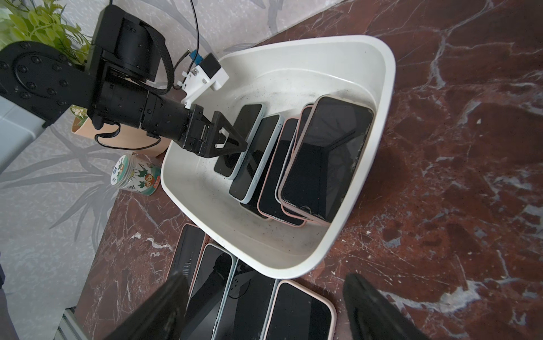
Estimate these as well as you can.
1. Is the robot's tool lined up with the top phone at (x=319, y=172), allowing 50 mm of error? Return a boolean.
False
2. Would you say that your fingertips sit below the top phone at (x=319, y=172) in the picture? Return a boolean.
True.
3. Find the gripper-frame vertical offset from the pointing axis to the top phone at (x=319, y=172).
It's 21 mm down in the gripper's frame.
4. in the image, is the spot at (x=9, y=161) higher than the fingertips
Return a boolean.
True.
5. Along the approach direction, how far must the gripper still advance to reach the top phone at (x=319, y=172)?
It's 152 mm.
